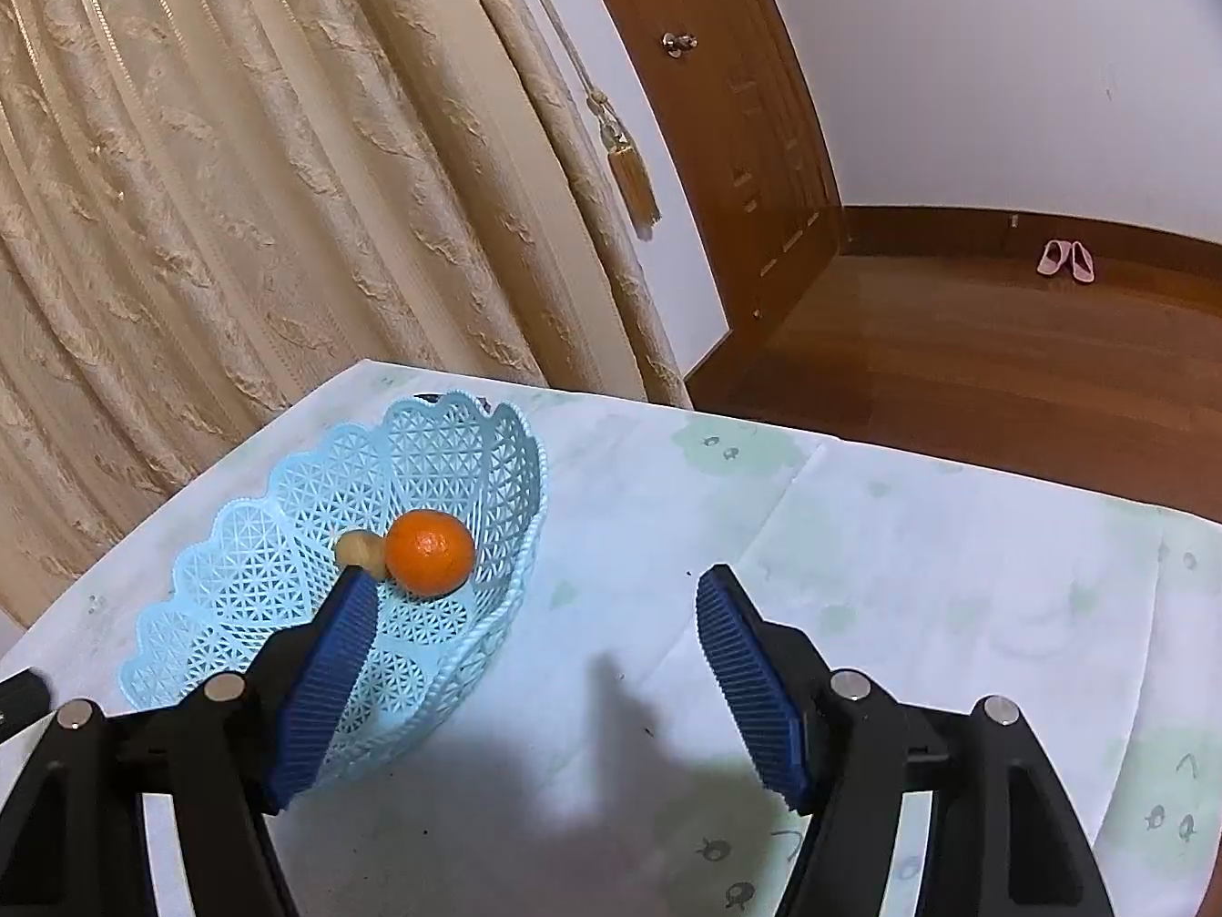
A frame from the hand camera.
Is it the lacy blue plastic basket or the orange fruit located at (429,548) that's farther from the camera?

The lacy blue plastic basket

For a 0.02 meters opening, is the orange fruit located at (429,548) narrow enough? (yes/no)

No

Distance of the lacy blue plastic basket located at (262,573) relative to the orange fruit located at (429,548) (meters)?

Roughly 0.122 meters

